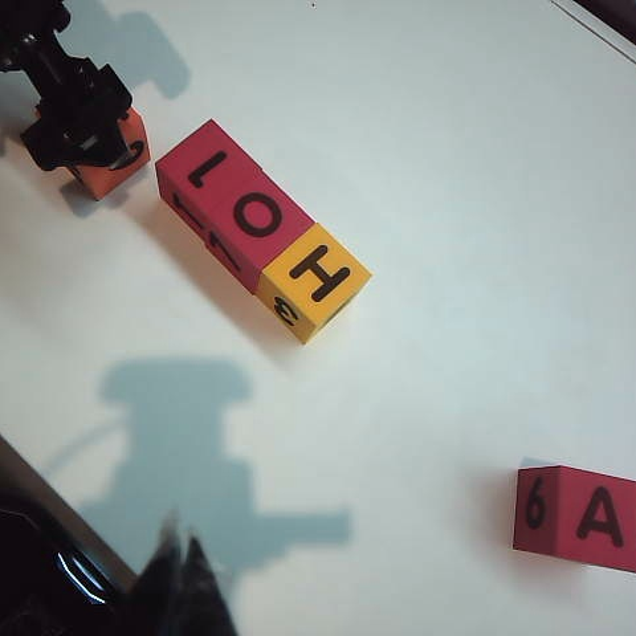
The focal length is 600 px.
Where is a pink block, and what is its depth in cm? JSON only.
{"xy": [256, 219], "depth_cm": 36.5}
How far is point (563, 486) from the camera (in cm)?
34.7
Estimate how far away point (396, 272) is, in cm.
43.2
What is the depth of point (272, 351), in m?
0.411
